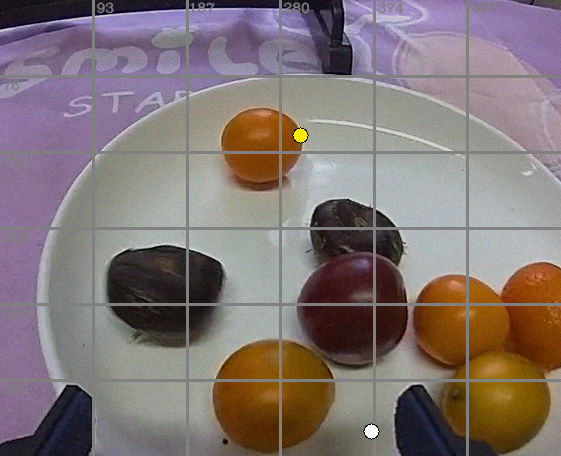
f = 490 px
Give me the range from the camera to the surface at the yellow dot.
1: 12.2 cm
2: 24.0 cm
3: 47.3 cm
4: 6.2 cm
2
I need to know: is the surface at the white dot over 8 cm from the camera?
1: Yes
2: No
1
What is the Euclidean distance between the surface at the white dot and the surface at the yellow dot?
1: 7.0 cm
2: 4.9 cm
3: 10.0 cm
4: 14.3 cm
4
